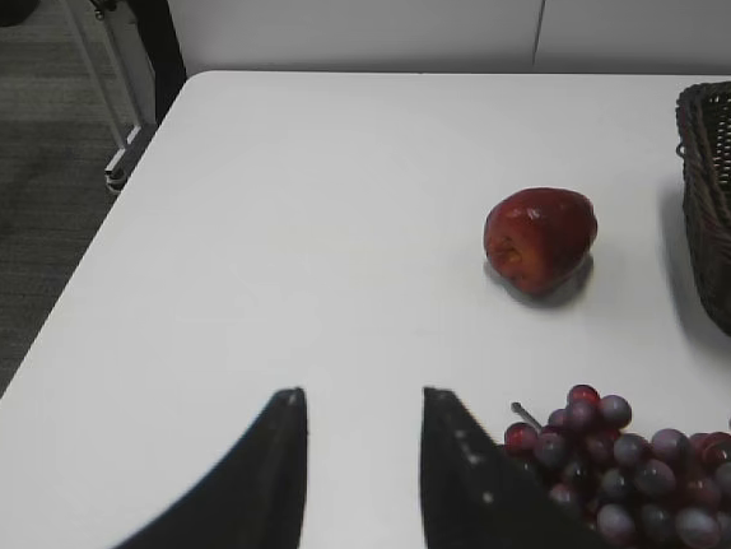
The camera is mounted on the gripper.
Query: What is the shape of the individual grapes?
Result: Round, roughly spherical.
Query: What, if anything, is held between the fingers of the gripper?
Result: Nothing; the gripper is empty.
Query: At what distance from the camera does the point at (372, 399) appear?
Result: roughly 15.7 inches
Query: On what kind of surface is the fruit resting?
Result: A plain white tabletop.
